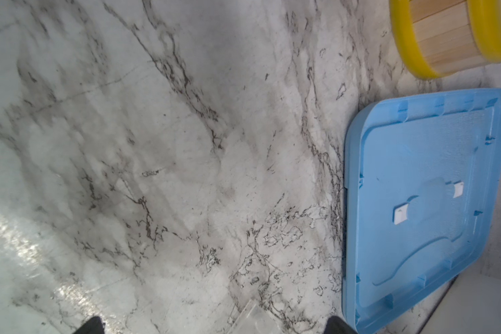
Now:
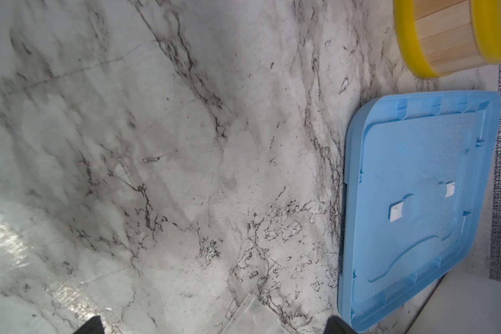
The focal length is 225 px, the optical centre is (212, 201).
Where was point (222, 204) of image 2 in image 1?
[221, 213]
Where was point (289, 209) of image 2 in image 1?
[288, 216]
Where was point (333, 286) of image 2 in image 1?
[337, 290]
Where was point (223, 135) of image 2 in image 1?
[220, 146]
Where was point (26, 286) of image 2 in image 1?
[36, 296]
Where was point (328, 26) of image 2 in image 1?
[323, 34]
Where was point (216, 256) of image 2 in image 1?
[217, 263]
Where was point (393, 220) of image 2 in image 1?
[397, 222]
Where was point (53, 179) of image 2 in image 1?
[58, 196]
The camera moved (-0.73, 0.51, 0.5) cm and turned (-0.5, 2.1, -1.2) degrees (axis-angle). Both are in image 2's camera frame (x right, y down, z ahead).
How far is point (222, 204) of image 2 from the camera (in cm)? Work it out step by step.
Match in image 1: (221, 213)
Lens distortion: small
Without the rotation = (221, 213) rotated by (0.5, -2.1, 1.2) degrees = (213, 211)
Shift in x = 213 - 222 = -9 px, too small to triangulate
Depth ~ 17.1 cm
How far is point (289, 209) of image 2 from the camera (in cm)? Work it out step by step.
Match in image 1: (288, 216)
Lens distortion: small
Without the rotation = (288, 216) rotated by (0.5, -2.1, 1.2) degrees = (279, 215)
Shift in x = 279 - 289 = -10 px
Pixels from centre = 279 - 212 = 67 px
Depth = (focal length * move right - pixels from centre * move ahead) / shift = (225 * (-0.73) - 67 * 0.5) / (-10) = (-164.25 - 33.5) / (-10) = -197.75 / (-10) = 19.8 cm
